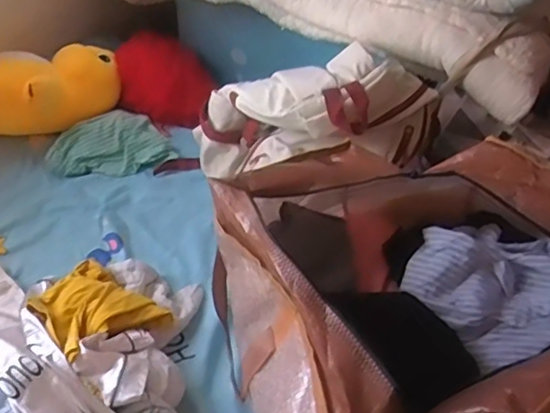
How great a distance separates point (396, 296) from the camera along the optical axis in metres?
0.772

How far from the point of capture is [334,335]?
57.5 centimetres

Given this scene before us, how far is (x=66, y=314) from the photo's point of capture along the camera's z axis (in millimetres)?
862

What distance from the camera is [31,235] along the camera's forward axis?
3.461 ft

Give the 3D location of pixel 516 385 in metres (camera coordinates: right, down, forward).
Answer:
(0.231, 0.172, 0.592)

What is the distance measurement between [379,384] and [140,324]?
0.457 m

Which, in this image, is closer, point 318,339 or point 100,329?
point 318,339

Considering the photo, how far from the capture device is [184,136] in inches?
50.12

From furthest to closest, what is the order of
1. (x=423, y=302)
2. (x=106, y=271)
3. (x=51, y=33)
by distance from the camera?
(x=51, y=33) > (x=106, y=271) > (x=423, y=302)

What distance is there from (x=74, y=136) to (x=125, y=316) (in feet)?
1.512

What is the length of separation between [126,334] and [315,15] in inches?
25.64

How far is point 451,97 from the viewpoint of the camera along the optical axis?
1131mm

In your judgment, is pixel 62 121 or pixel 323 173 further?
pixel 62 121

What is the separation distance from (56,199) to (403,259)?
660 mm

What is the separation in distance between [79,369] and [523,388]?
0.536m

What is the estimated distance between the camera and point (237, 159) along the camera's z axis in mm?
1131

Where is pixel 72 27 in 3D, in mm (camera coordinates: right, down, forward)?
(-488, -431, 1432)

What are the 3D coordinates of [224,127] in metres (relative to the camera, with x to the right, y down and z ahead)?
(-0.093, -0.145, 1.114)

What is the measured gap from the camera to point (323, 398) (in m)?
0.569

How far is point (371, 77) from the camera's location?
945 mm

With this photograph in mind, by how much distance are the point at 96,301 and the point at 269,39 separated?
0.740 meters

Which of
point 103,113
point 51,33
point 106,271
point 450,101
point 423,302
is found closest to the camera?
point 423,302

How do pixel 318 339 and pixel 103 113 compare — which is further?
pixel 103 113
